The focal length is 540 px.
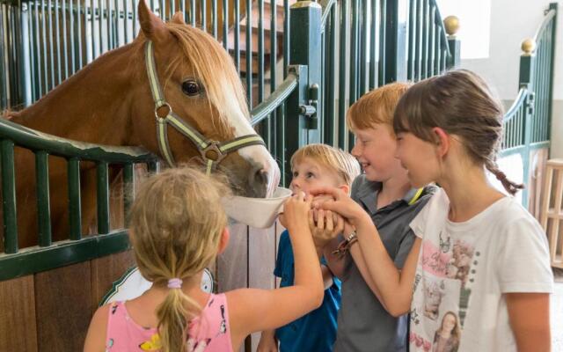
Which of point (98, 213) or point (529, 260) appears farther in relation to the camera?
point (98, 213)

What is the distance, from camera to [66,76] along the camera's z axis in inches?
132

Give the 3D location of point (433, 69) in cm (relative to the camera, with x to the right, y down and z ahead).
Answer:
(75, -53, 266)

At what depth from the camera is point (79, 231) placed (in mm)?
1016

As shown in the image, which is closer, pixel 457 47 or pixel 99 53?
pixel 457 47

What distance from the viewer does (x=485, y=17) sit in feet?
14.8

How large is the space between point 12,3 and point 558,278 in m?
3.93

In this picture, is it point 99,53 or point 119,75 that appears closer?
point 119,75

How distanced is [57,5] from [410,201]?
3.02 meters

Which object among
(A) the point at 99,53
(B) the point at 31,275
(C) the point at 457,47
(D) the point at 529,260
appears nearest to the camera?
(D) the point at 529,260

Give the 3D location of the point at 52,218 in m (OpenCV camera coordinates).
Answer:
(-0.51, 0.09, 1.19)

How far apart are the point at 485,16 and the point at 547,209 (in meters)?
1.76

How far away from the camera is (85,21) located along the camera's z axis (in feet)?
11.0

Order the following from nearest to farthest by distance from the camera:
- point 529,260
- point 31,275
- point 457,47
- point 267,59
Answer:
1. point 529,260
2. point 31,275
3. point 457,47
4. point 267,59

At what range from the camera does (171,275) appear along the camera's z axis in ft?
2.37

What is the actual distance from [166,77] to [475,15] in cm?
405

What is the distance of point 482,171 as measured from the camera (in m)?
0.84

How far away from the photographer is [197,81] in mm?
1158

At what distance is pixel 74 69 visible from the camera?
10.9ft

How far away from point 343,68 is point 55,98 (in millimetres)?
1104

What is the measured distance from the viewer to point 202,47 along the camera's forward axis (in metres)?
1.17

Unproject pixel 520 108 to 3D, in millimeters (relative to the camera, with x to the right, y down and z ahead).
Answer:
(1574, -443, 3537)

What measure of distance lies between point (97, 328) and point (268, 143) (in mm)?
1011
